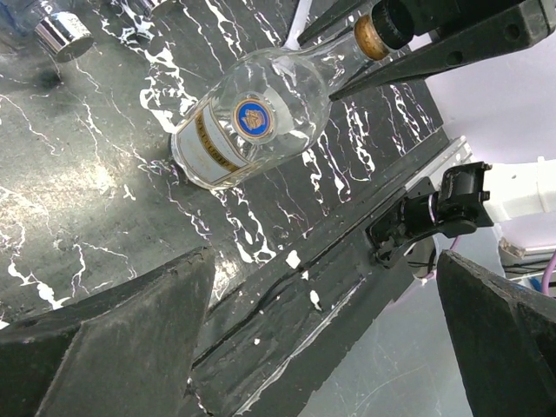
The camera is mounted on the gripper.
Across the image, toward the ribbed black cap at (392,21), which way does the bottle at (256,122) need to go? Left or right? right
In the wrist camera image, which vertical direction is the ribbed black cap at (392,21) from the bottle? Reply with down or up. up
Would the fingertips end up beyond the ribbed black cap at (392,21) if the gripper moved forward exactly 8 cm? no
Does a forward translation of 30 cm carry the gripper's fingertips past the point level with the bottle? yes
